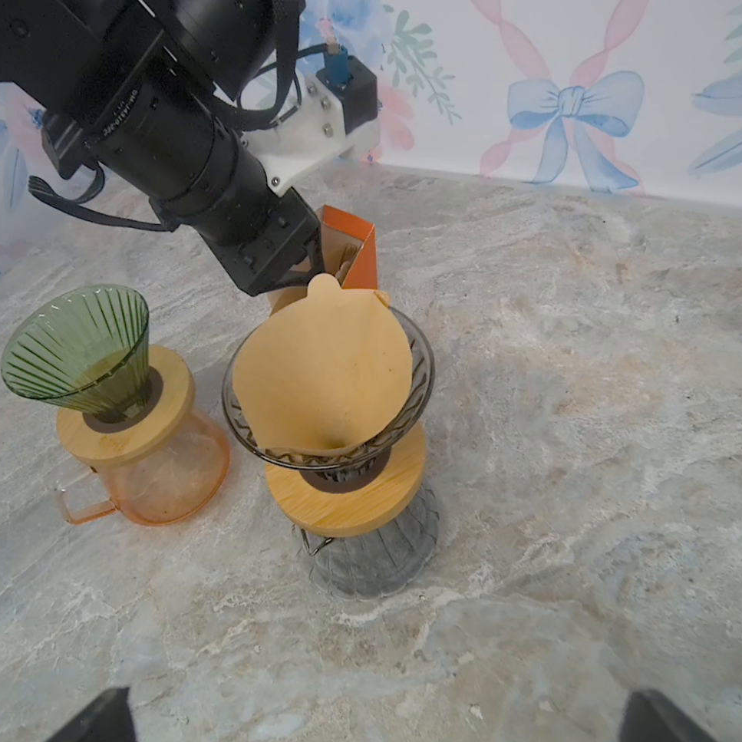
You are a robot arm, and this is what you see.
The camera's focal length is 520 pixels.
### After a horizontal flip of this photo, the amber carafe at (x=168, y=482) would be on which side of the gripper: left or right?
right

### For the ribbed dripper at (x=76, y=345) to come late in a sideways sweep across the picture, which side should the sweep start on, right or left?
right

### Suppose the pale wood collar at (x=168, y=409) was the goal and the gripper had been traveling to the right as the camera sees it. Has it overshot or stopped short?
overshot

### If this image were rotated 180 degrees, which side of the gripper would the pale wood collar at (x=168, y=409) be on, right or left?
right

